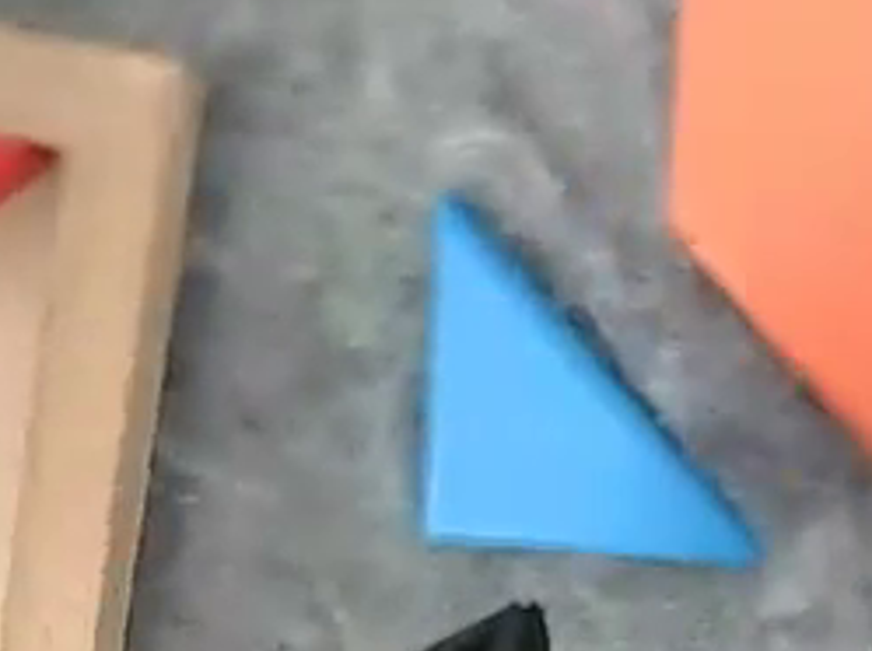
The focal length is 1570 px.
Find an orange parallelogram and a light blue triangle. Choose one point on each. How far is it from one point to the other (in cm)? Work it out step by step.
Orange parallelogram: pixel (810, 99), depth ≈ 15.2 cm
Light blue triangle: pixel (541, 432), depth ≈ 15.5 cm
Gap across the image ≈ 4.2 cm
Depth gap = 15.5 − 15.2 = 0.3 cm
Total distance = √(gap across the image² + depth gap²) = √(4.2² + 0.3²) = 4.2 cm
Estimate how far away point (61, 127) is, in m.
0.151
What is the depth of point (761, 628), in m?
0.165
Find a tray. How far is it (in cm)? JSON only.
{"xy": [92, 414], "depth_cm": 15.3}
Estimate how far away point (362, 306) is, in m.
0.162
